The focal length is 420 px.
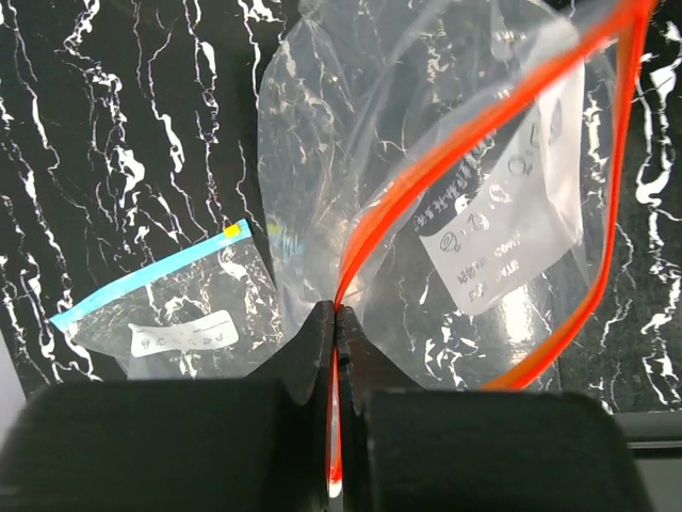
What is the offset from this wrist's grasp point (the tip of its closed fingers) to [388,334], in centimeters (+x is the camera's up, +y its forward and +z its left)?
(-4.7, 22.3, -4.3)

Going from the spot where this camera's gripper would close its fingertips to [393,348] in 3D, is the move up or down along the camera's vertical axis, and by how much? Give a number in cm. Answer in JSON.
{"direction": "down", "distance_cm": 6.0}

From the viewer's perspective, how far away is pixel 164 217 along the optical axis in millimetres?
398

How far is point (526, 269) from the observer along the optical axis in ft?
1.094

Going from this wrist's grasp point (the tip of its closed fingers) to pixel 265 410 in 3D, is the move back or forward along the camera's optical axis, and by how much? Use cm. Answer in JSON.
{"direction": "back", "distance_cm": 11.1}

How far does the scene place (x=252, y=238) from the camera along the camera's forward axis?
38.0cm

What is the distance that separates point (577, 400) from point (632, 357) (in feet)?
1.209

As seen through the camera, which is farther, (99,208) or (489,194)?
(99,208)

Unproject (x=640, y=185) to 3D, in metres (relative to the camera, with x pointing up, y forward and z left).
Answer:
(0.055, 0.302, -0.219)

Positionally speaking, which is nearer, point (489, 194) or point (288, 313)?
point (489, 194)

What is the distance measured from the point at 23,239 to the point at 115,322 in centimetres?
14.8

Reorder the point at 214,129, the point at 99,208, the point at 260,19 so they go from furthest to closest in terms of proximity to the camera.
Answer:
the point at 99,208 → the point at 214,129 → the point at 260,19

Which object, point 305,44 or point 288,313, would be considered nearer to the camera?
point 305,44

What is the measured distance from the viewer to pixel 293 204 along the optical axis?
366 mm

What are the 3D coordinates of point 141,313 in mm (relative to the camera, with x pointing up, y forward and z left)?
(-54, 417, 203)

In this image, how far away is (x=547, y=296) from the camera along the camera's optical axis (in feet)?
1.095

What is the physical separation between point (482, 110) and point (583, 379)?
0.234 metres

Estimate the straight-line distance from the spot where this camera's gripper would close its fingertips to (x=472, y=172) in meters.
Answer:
0.225

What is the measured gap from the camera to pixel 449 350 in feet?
1.188

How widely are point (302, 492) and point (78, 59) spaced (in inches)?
17.99

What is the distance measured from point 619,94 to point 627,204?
7.9cm

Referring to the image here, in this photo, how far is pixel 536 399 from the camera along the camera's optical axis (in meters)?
0.034

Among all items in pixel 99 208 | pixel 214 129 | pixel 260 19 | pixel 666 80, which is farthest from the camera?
pixel 99 208

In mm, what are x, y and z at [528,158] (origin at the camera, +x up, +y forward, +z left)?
(77, 315, -141)

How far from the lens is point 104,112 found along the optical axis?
389mm

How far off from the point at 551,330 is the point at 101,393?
36.2 cm

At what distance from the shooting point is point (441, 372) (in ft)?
1.207
